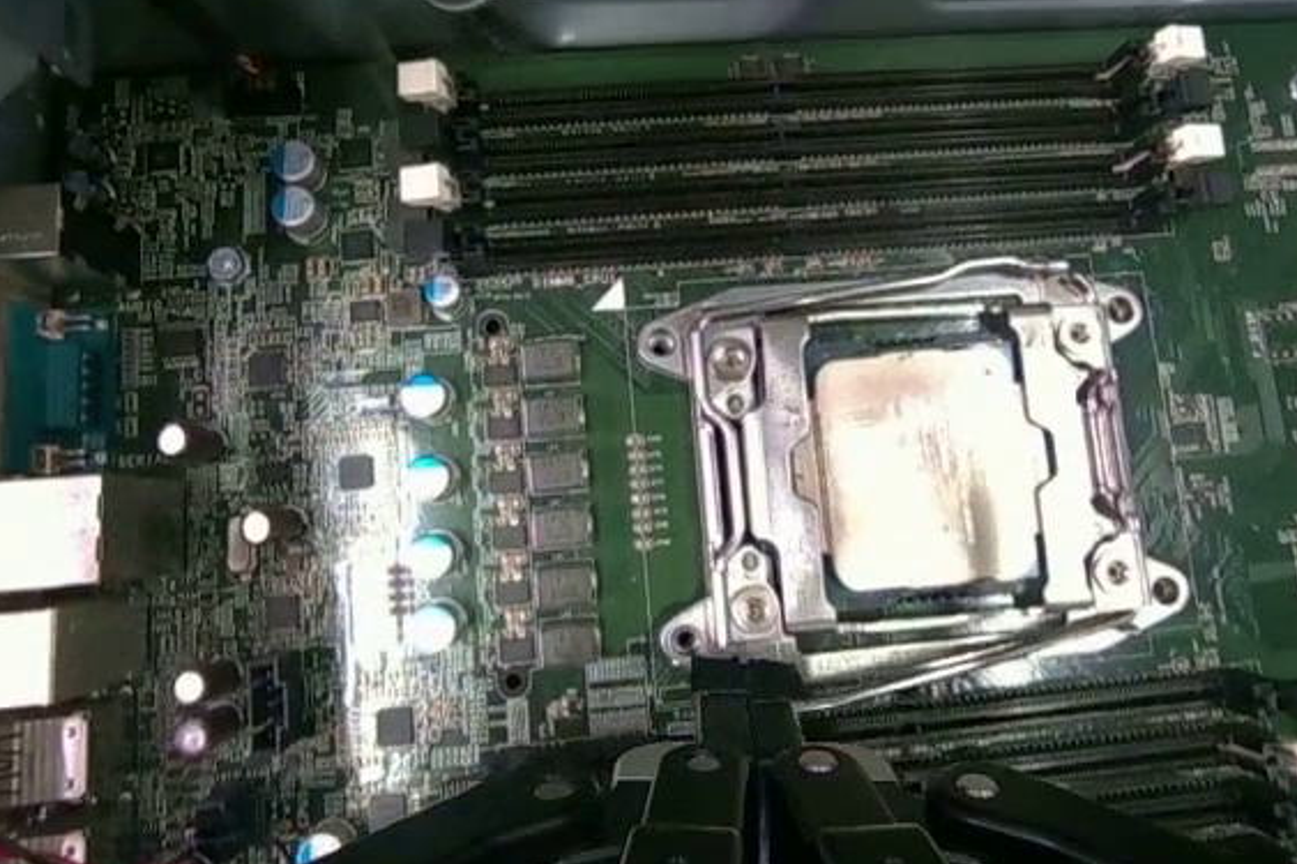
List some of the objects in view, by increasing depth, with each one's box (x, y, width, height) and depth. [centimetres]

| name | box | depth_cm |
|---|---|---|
| cylindrical capacitor | [173, 703, 71, 57] | 15.1 |
| cylindrical capacitor | [173, 659, 71, 48] | 15.7 |
| cylindrical capacitor | [240, 505, 66, 41] | 15.9 |
| cylindrical capacitor | [405, 601, 60, 53] | 16.1 |
| cylindrical capacitor | [157, 419, 71, 44] | 16.3 |
| cylindrical capacitor | [403, 532, 60, 49] | 16.3 |
| cylindrical capacitor | [403, 454, 53, 48] | 16.5 |
| cylindrical capacitor | [399, 371, 55, 51] | 16.8 |
| cylindrical capacitor | [424, 267, 41, 53] | 17.1 |
| cylindrical capacitor | [272, 184, 57, 60] | 17.2 |
| black RAM slot | [804, 670, 452, 72] | 17.3 |
| cylindrical capacitor | [270, 138, 57, 53] | 17.4 |
| black RAM slot | [484, 108, 638, 65] | 18.3 |
| black RAM slot | [477, 65, 633, 55] | 18.4 |
| black RAM slot | [486, 164, 631, 59] | 18.4 |
| black RAM slot | [488, 127, 643, 48] | 18.9 |
| black RAM slot | [468, 198, 665, 74] | 19.0 |

